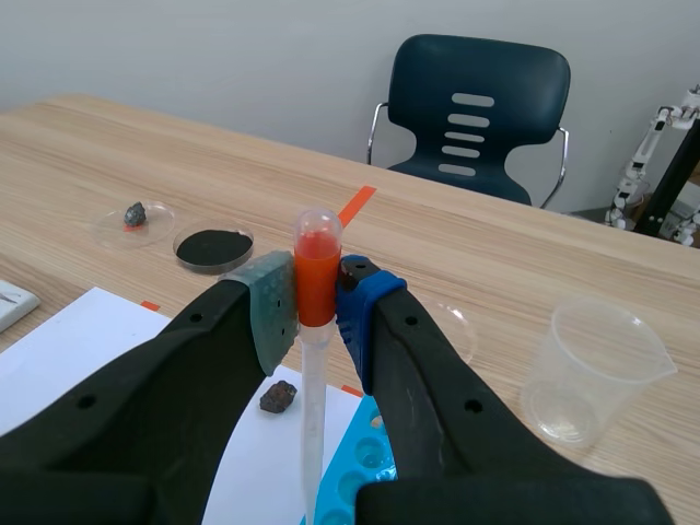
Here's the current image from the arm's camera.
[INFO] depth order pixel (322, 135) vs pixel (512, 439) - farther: pixel (322, 135)
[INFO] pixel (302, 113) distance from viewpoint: 124.2 cm
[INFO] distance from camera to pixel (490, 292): 46.7 cm
